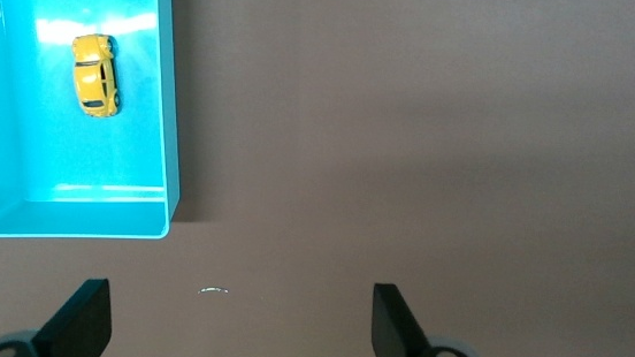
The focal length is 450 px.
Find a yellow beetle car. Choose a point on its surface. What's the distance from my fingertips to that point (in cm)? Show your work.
Where the fingertips would meet: pixel (242, 308), depth ~ 16.4 cm
Yellow beetle car: pixel (94, 76), depth ~ 54.1 cm
Forward = object depth - fingertip depth = 54.1 - 16.4 = 37.7 cm
Right of the fingertips ~ -20.3 cm
Down from the fingertips ~ -13.9 cm
Distance = sqrt(forward**2 + right**2 + down**2) = sqrt(37.7**2 + (-20.3)**2 + (-13.9)**2) = 45.0 cm
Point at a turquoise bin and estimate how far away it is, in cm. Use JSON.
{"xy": [48, 169], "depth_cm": 60.6}
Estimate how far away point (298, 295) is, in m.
0.632
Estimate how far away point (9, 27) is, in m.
0.573
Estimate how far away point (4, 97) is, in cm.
57.0
